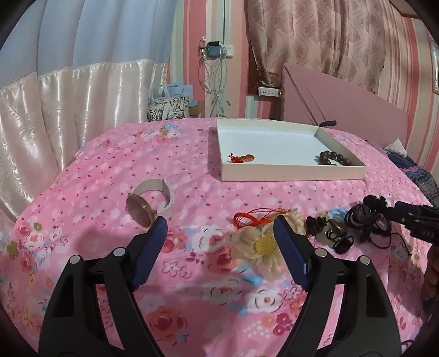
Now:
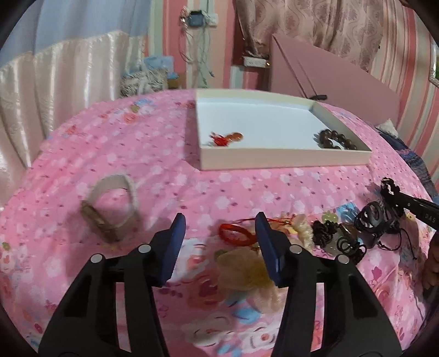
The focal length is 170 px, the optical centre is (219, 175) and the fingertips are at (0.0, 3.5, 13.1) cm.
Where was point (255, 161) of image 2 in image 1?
[264, 175]
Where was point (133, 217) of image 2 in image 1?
[170, 209]
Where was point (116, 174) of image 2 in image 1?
[156, 178]
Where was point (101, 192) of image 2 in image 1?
[142, 191]
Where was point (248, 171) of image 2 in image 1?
[258, 183]
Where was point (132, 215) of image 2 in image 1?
[169, 208]
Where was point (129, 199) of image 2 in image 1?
[165, 197]
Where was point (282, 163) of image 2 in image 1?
[285, 177]
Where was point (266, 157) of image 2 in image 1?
[273, 172]
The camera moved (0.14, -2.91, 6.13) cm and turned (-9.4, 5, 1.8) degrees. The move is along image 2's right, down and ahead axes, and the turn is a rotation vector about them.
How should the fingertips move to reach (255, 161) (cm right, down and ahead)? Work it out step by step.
Same point in image 1: (264, 175)
Lens distortion: small
With the camera's turn undone = (264, 175) rotated by (9.4, -5, -1.8) degrees = (248, 146)
Parallax in y = 146 − 161 = -15 px
Pixels from centre = 146 − 175 = -29 px
Depth = (focal length × move down − pixels from centre × move ahead) / parallax = (170 × (-2.91) − (-29) × 6.13) / (-15) = (-494.7 − (-177.77)) / (-15) = -316.93 / (-15) = 21.1 cm
Right of the camera = (x − centre x) × depth / focal length = (255 − 219) × 21.1 / 170 = 4.5 cm
Down from the camera = (y − centre y) × depth / focal length = (161 − 175) × 21.1 / 170 = -1.7 cm
From the fingertips = (right, down, depth) − fingertips = (4.5, -1.7, 21.1) − (0.0, 3.5, 13.1) = (4.5, -5.2, 8.0) cm
Between the fingers? no
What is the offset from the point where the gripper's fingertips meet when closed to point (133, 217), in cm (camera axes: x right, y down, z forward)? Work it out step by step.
Same point in image 1: (170, 209)
Lens distortion: too large to triangulate
Estimated depth ≈ 13.9 cm
Right of the camera ≈ -7.9 cm
Down from the camera ≈ 3.9 cm
From the fingertips = (right, down, depth) − fingertips = (-7.9, 3.9, 13.9) − (0.0, 3.5, 13.1) = (-7.9, 0.4, 0.8) cm
Between the fingers? no
